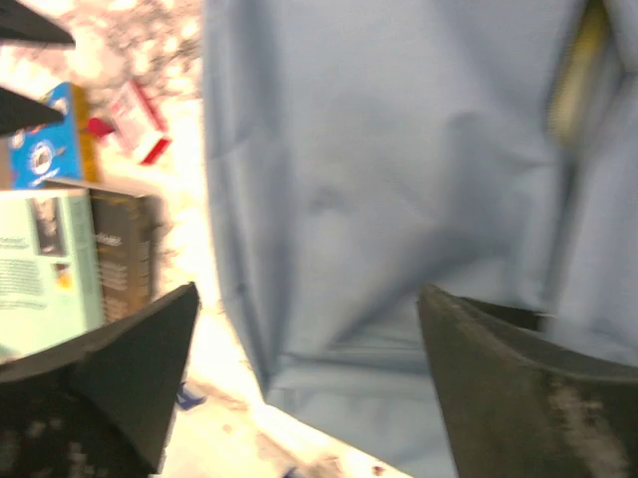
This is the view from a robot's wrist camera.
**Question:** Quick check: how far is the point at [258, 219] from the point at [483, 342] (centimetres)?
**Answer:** Roughly 17.7 cm.

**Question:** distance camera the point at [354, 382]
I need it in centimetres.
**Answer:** Roughly 23.6 cm from the viewpoint.

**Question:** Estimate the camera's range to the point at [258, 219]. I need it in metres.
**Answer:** Close to 0.244 m.

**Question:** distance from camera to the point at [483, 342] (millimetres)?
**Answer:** Approximately 90 mm.

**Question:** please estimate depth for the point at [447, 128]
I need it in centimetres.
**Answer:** Around 17.1 cm.

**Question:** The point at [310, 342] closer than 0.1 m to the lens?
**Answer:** no

